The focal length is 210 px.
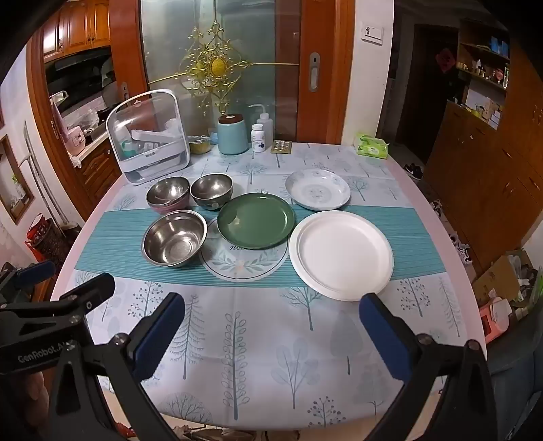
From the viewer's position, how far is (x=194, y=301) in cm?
35.0

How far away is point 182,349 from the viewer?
0.288 metres

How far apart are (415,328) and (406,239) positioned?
229 mm

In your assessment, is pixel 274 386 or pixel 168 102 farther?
pixel 168 102

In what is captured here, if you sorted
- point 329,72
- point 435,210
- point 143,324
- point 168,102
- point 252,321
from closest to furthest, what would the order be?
point 143,324 < point 252,321 < point 168,102 < point 329,72 < point 435,210

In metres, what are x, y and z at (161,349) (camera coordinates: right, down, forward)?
(-0.049, 0.051, 0.071)

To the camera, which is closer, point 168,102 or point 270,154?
point 168,102

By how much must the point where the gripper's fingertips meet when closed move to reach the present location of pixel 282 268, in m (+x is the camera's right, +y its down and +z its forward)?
(0.018, 0.031, 0.271)

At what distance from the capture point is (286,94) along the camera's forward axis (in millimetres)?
662

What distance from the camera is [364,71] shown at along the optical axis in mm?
532

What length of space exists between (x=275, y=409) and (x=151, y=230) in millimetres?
423

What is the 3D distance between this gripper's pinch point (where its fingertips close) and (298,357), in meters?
0.229

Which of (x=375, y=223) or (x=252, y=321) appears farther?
(x=375, y=223)

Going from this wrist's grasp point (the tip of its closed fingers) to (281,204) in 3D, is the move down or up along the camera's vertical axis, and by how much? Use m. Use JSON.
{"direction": "up", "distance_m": 0.107}

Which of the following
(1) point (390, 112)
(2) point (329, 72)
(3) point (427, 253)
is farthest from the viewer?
(1) point (390, 112)

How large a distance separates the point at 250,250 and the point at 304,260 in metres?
0.114

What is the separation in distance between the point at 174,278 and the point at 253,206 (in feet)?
0.816

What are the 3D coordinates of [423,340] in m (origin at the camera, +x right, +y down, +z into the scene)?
(0.062, 0.044, 0.060)

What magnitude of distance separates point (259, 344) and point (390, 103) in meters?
3.444

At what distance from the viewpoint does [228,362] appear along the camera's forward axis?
280 mm

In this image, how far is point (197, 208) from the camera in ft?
1.693

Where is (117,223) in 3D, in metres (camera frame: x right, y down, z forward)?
(-0.452, -0.029, 0.484)

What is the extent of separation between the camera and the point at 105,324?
0.295 metres

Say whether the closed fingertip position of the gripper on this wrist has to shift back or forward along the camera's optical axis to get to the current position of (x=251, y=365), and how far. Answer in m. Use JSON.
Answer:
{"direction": "forward", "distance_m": 0.149}

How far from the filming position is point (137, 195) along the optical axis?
0.568 m

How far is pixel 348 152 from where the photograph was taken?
2.387 feet

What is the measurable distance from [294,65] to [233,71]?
22.4 centimetres
